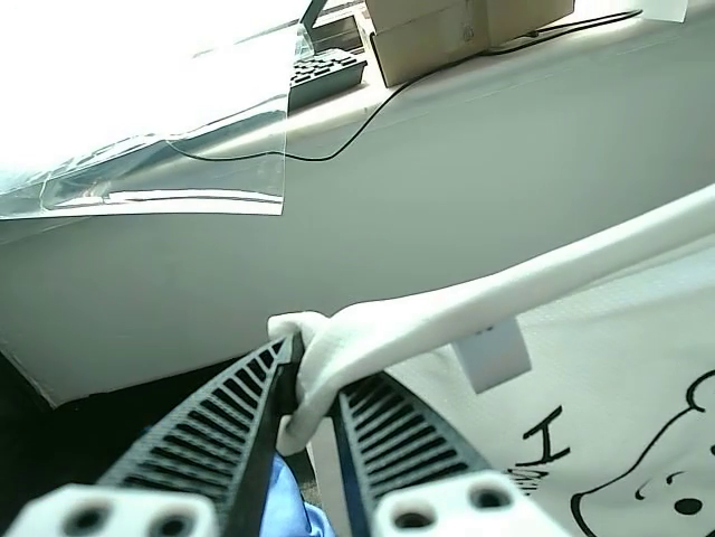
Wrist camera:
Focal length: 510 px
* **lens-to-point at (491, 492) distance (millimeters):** 78
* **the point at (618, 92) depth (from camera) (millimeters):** 452
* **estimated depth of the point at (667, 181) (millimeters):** 513
